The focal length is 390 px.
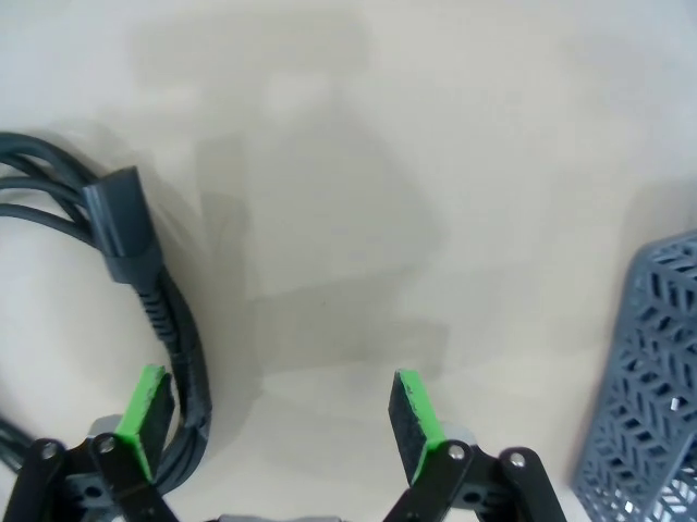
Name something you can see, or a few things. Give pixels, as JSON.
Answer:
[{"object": "cable", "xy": [172, 315]}]

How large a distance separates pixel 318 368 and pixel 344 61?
0.376 ft

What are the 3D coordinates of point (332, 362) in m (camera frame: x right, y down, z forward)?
(-0.006, 0.037, 0.156)

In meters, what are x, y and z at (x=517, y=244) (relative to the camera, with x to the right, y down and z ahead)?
(0.070, -0.011, 0.153)

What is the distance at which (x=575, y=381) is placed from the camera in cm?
19.1

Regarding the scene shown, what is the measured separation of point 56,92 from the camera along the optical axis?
10.1 centimetres

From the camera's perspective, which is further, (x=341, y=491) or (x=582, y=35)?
(x=341, y=491)

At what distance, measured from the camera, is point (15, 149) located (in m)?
0.10

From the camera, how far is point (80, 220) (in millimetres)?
114

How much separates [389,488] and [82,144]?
0.698 feet

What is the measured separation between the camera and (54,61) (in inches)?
3.81

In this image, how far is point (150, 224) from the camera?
10.5 cm

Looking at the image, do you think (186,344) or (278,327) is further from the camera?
(278,327)

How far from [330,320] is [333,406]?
42 millimetres

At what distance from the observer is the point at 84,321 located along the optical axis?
0.430 feet

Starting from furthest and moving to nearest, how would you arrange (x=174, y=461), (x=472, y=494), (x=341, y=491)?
(x=341, y=491)
(x=174, y=461)
(x=472, y=494)

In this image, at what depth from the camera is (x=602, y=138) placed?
14.4 cm
